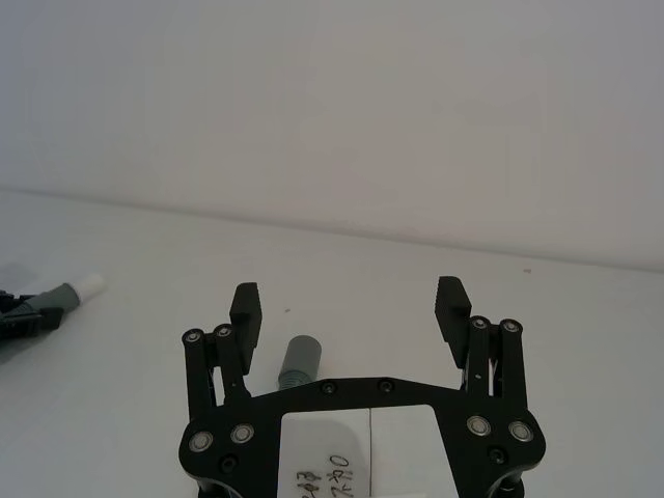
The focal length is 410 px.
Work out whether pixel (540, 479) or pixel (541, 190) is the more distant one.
pixel (541, 190)

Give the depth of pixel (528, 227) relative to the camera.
502 millimeters

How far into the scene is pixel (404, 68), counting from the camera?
426 millimeters

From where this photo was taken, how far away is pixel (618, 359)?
367 millimeters

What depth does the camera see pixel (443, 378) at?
338 millimeters

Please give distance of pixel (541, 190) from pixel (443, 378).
269 millimeters

